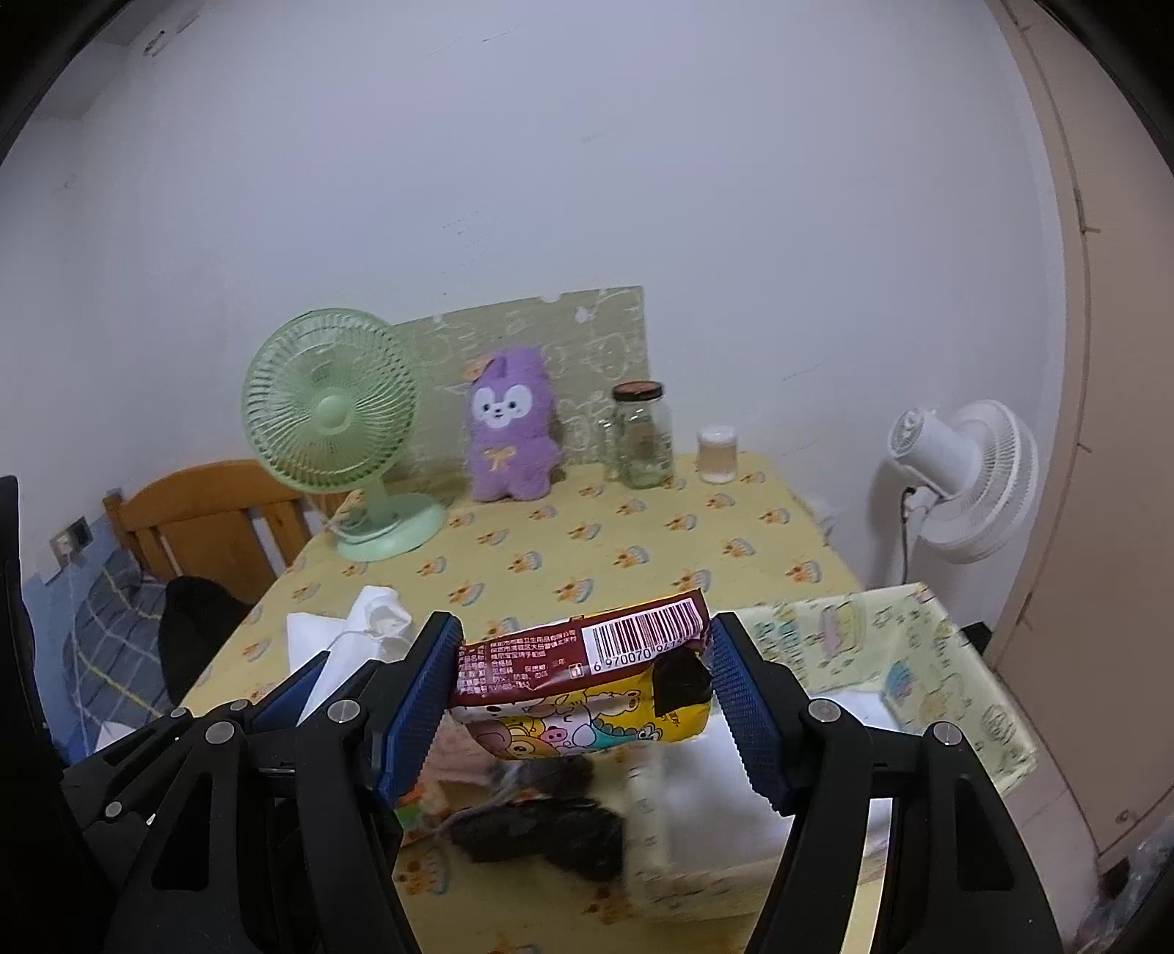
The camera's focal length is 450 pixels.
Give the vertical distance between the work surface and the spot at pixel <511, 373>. approx. 17.7 centimetres
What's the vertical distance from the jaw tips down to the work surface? approx. 17.8 centimetres
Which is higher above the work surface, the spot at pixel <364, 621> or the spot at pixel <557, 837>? the spot at pixel <364, 621>
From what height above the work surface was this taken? approx. 26.7 centimetres
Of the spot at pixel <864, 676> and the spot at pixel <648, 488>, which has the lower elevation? the spot at pixel <648, 488>
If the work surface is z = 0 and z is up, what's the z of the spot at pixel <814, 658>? approx. 5.4 centimetres
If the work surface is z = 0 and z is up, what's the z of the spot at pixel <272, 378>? approx. 26.4 centimetres
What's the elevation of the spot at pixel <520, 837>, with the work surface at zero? approx. 3.0 centimetres
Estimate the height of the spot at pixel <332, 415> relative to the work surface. approx. 20.4 centimetres
